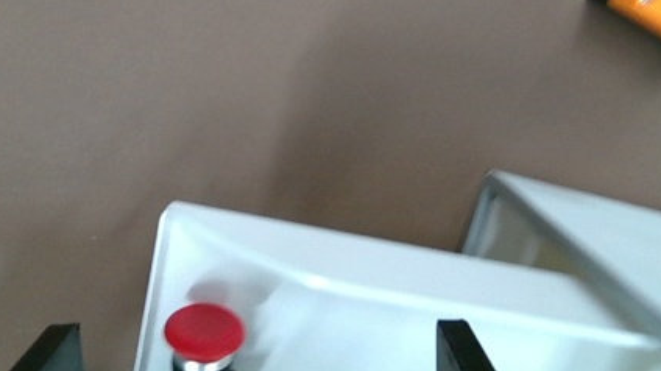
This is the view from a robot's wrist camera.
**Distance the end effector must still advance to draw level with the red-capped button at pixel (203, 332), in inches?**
4.5

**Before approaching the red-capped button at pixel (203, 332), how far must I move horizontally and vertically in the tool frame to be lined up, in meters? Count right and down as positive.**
(-0.033, 0.057)

